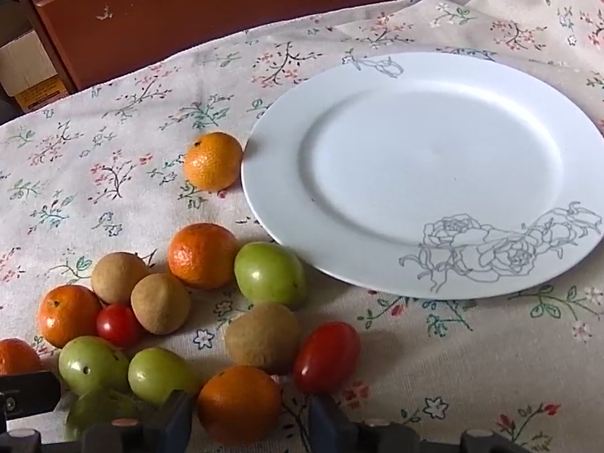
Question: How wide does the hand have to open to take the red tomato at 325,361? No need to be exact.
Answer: 2 centimeters.

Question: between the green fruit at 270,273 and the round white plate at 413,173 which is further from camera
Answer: The round white plate.

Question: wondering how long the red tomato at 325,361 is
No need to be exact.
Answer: 3 centimeters.

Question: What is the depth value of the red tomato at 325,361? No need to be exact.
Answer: 16 centimeters.

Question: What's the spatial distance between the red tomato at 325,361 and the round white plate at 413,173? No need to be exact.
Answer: 12 centimeters.

